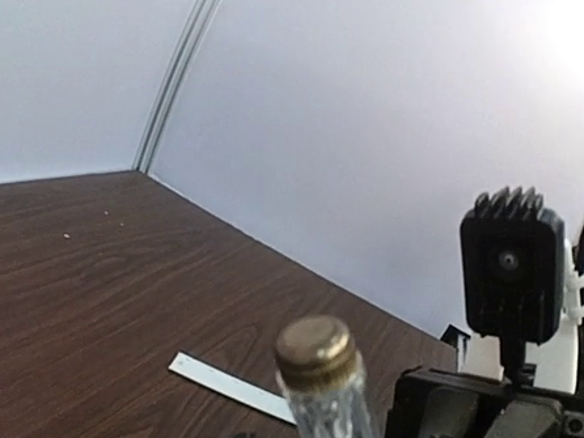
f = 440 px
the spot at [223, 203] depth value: 876 millimetres.
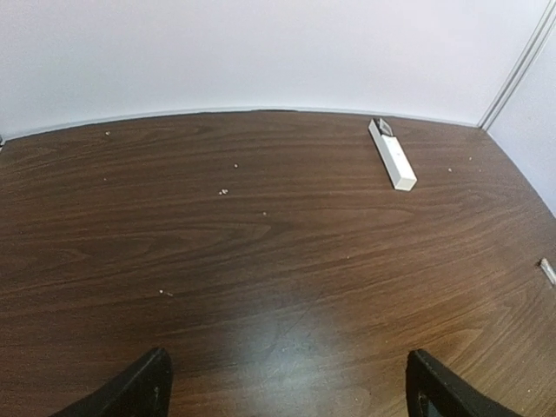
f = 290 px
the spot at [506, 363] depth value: 266 millimetres.
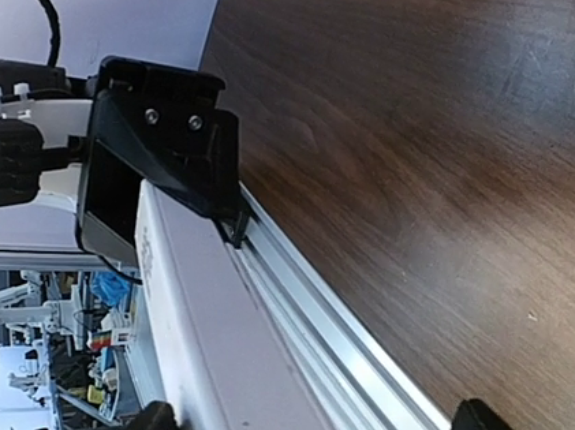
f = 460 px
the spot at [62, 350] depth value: 3662 millimetres.
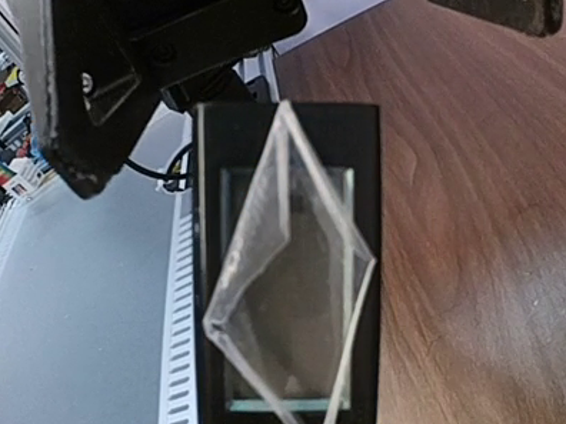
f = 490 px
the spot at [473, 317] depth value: 248 millimetres.
